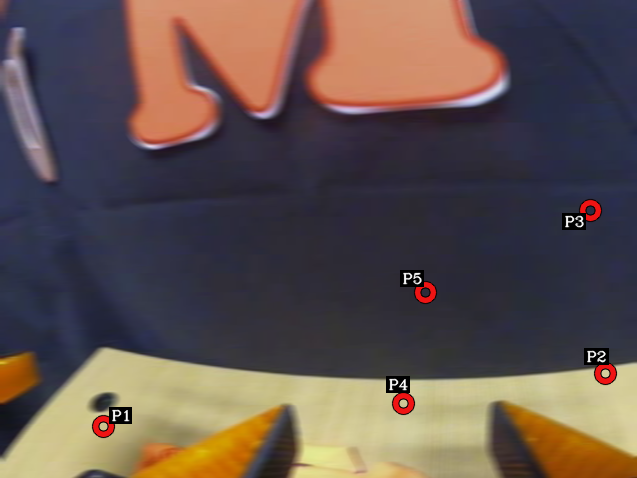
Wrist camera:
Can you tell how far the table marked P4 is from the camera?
Around 415 millimetres.
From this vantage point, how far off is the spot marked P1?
The spot marked P1 sits about 432 millimetres away.
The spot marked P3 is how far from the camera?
Looks like 255 millimetres.
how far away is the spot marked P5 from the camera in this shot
Estimated at 354 millimetres.
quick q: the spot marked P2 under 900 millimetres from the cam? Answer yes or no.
yes
